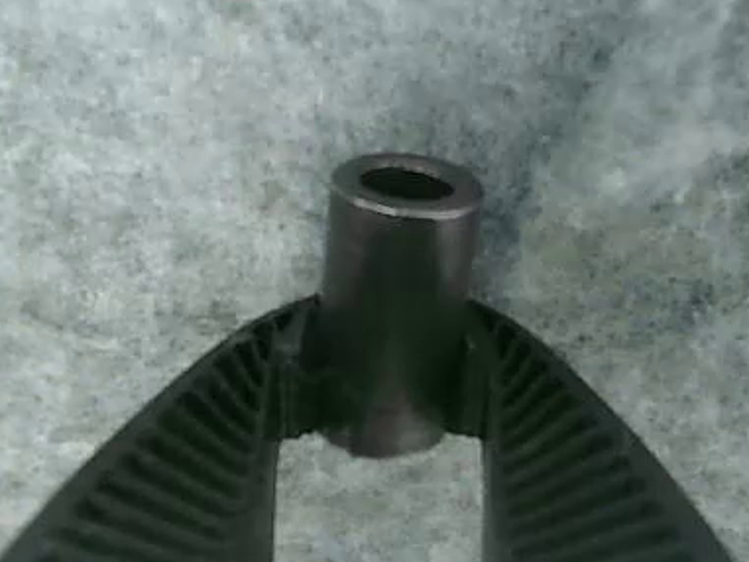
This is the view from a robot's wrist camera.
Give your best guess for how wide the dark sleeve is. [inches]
0.7in.

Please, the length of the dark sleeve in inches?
1.5in.

